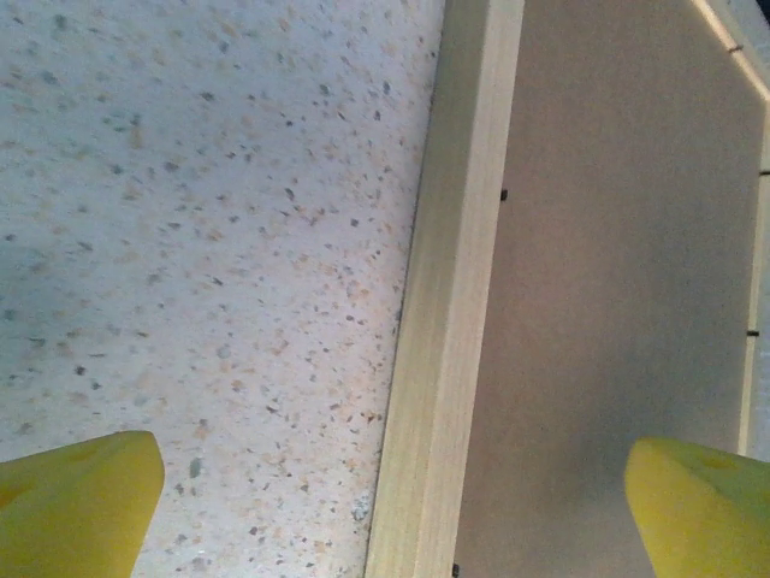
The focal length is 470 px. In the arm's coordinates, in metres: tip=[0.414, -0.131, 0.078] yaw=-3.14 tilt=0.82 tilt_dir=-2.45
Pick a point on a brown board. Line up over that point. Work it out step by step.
Brown board: pixel (614, 346)
Going straight down, the gripper lands at: (259, 401)
Gap right in the image ≈ 0.185 m
Gap up in the image ≈ 0.007 m
Image right, in the arm's axes = (cos(yaw), sin(yaw)) = (cos(-3.14), sin(-3.14)) = (-1.000, -0.002)
Image up, in the arm's axes = (-sin(yaw), cos(yaw)) = (0.002, -1.000)
Move = gap right × image right + gap up × image up = 0.185 × (-1.000, -0.002) + 0.007 × (0.002, -1.000) = (-0.185, -0.007) m
Goal = tip + move = (0.414, -0.131) + (-0.185, -0.007) = (0.229, -0.138) m
Length of the move = √((-0.185)² + (-0.007)²) = 0.185 m
Lined up before moving (within 0.02 m)? 0.185 ≥ 0.02, so no
